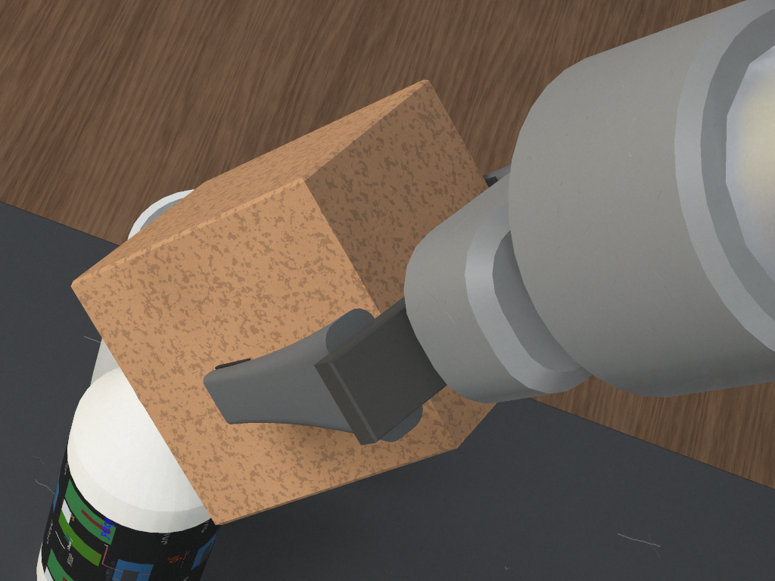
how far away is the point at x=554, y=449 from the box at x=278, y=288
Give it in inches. 18.1 inches.
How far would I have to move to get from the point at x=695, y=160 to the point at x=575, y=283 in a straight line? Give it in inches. 1.5 inches.
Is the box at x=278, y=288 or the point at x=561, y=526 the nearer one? The box at x=278, y=288.
